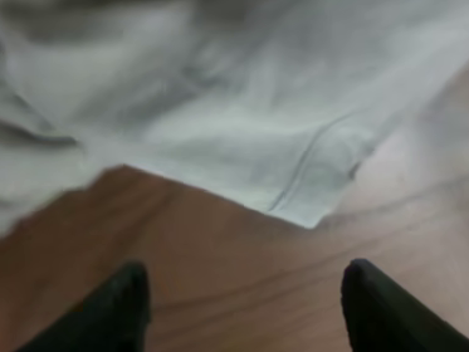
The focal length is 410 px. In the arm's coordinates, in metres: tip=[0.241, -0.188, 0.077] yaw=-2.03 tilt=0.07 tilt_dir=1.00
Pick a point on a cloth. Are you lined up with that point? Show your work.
Cloth: pixel (231, 84)
Spot straight below the gripper: (258, 130)
Gap right in the picture ~ -0.010 m
Gap up in the picture ~ 0.021 m
Picture right, in the arm's axes = (cos(yaw), sin(yaw)) = (cos(-2.03), sin(-2.03)) = (-0.443, -0.896)
Picture up, in the arm's axes = (-sin(yaw), cos(yaw)) = (0.896, -0.443)
Move = gap right * picture right + gap up * picture up = -0.010 * (-0.443, -0.896) + 0.021 * (0.896, -0.443) = (0.023, 0.000) m
New position = tip + move = (0.241, -0.188) + (0.023, 0.000) = (0.264, -0.188) m
Length of the move = sqrt(0.023**2 + 0.000**2) = 0.023 m
Lined up (within 0.02 m)? 0.023 >= 0.02, so no
